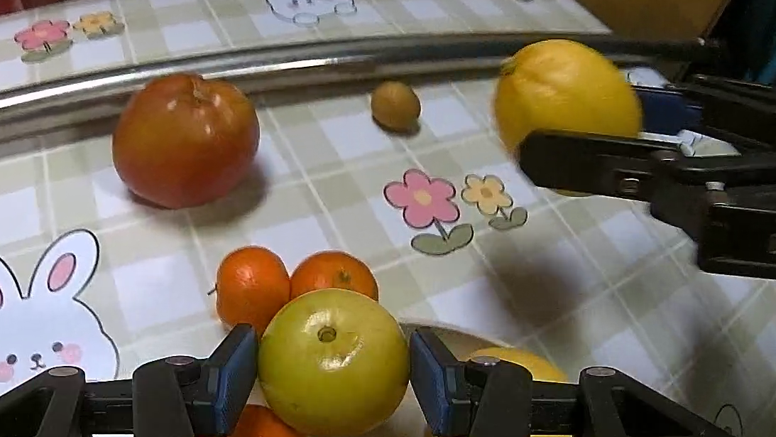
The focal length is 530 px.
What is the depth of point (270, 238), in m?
0.25
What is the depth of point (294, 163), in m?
0.28
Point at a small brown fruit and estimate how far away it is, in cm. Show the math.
Pixel: (394, 100)
Opposite edges: (370, 106), (420, 106)
Size in pixels = 420 - 370 = 50 px
Actual size ≈ 2.9 cm
Distance = focal length * actual size / size in pixels = 530 * 2.9 / 50 = 30.7 cm
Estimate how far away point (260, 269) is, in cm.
20.2
